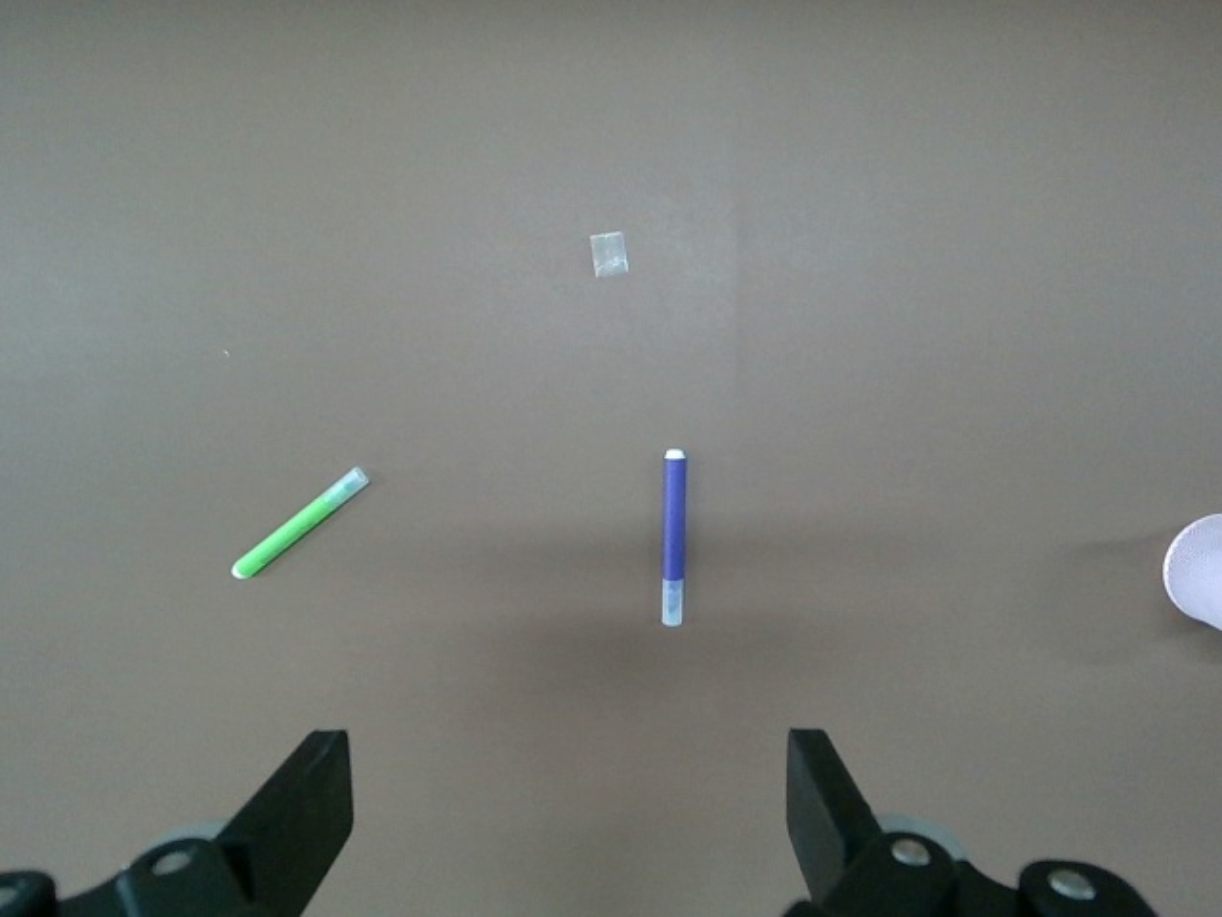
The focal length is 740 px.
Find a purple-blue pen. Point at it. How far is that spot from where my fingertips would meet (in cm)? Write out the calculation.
Where the fingertips would meet: at (570, 746), depth ≈ 16.4 cm
Purple-blue pen: at (676, 463), depth ≈ 54.6 cm
Forward = object depth - fingertip depth = 54.6 - 16.4 = 38.2 cm
Right of the fingertips ≈ 5.4 cm
Down from the fingertips ≈ -6.5 cm
Distance = √(forward² + right² + down²) = √(38.2² + 5.4² + (-6.5)²) = 39.1 cm
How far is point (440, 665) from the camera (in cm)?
58.5
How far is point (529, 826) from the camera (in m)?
0.60
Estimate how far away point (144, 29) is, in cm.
53.4
